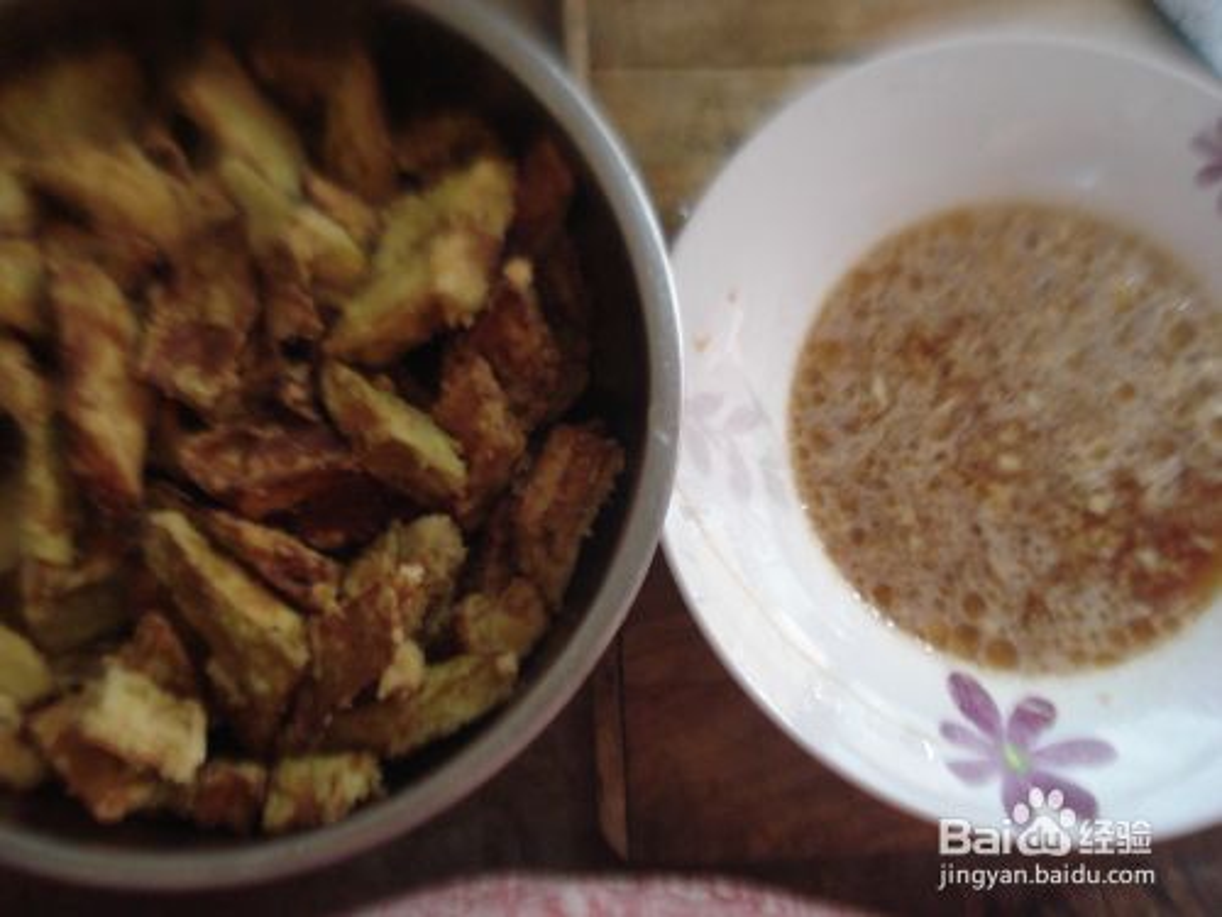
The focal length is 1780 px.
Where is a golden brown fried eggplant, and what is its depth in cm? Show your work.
Location: (101, 387)
Edges: (81, 262), (120, 514)
Size in pixels = √((120 - 81)² + (514 - 262)²) = 255 px
True size ≈ 5.6 cm
Distance from the camera = focal length · true size / size in pixels = 1780 · 5.6 / 255 = 39.1 cm
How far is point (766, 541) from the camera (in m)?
0.478
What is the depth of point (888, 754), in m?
0.455
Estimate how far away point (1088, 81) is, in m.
0.485
